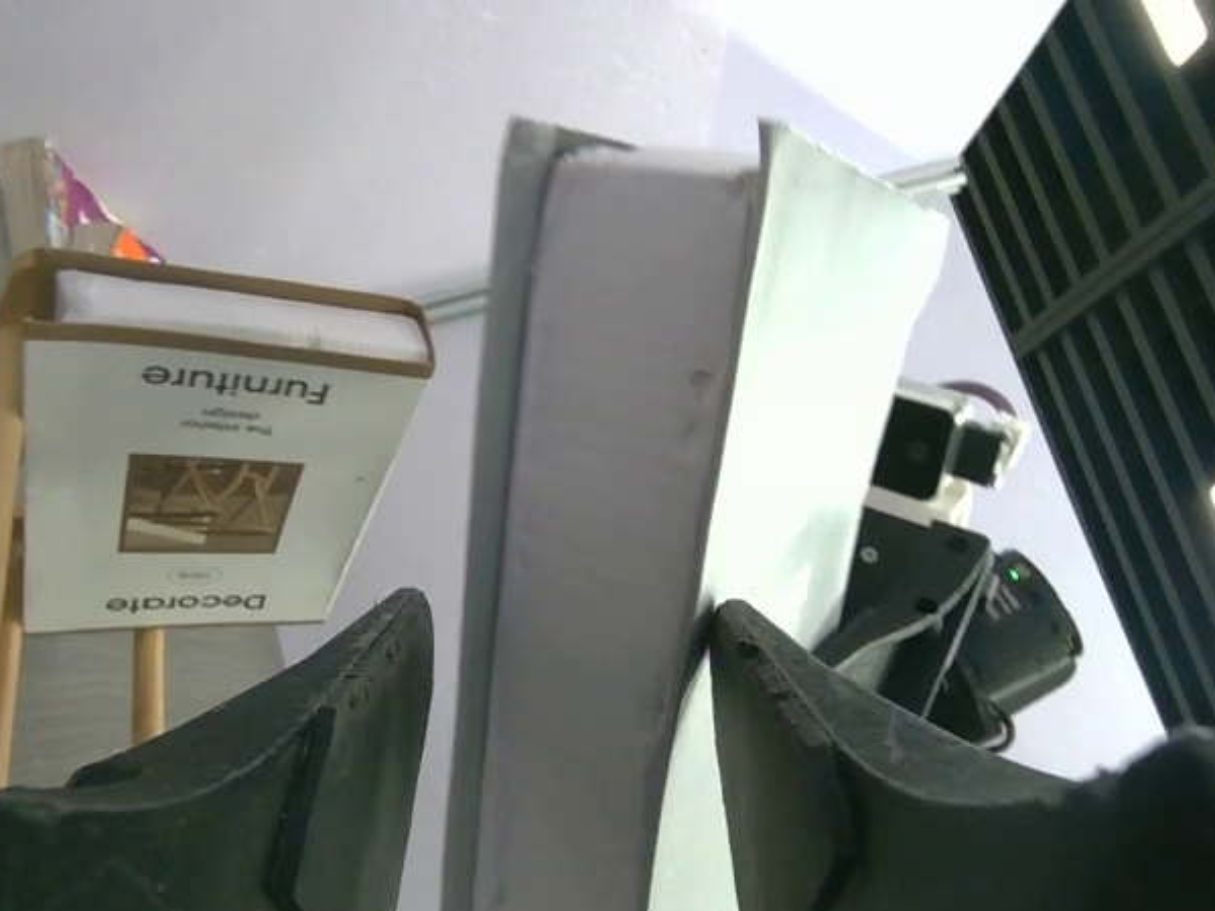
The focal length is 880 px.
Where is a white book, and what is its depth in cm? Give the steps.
Location: (224, 386)
Edge pixels: (26, 442), (405, 428)
Size in the image = sqrt((405 - 26)**2 + (442 - 428)**2) = 379 px
Actual size ~ 15.3 cm
Distance = focal length * actual size / size in the image = 880 * 15.3 / 379 = 35.5 cm
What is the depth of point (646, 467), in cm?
12.6
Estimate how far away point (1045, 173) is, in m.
2.35
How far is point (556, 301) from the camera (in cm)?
12.6
